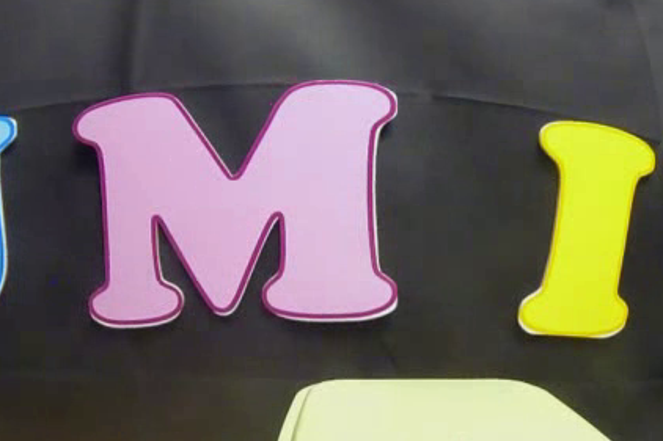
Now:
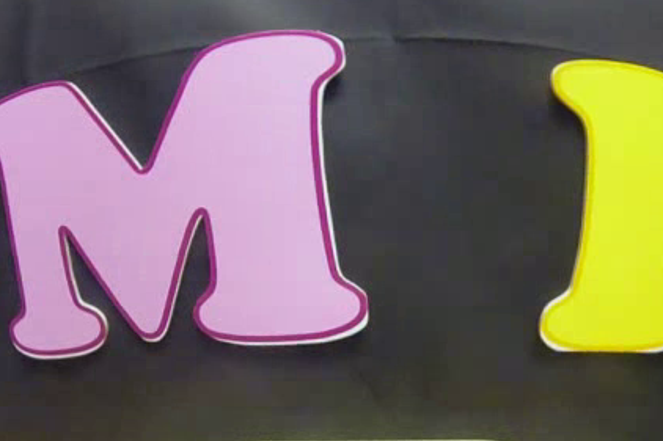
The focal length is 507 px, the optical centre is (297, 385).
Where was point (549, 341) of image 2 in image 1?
[524, 326]
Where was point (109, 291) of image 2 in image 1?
[190, 271]
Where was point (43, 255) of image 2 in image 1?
[133, 238]
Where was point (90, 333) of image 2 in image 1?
[168, 306]
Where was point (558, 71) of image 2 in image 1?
[545, 129]
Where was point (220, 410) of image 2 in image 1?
[266, 377]
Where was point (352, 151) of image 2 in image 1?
[394, 179]
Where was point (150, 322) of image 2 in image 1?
[223, 299]
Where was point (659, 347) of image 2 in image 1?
[605, 334]
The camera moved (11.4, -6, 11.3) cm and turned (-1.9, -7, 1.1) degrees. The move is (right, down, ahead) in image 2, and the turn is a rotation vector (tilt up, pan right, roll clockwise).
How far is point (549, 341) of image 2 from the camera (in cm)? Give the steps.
In image 1: (524, 326)
Lens distortion: too large to triangulate
Estimated depth ≈ 40.7 cm
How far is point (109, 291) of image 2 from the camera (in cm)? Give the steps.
In image 1: (190, 271)
Lens distortion: too large to triangulate
Estimated depth ≈ 43.3 cm
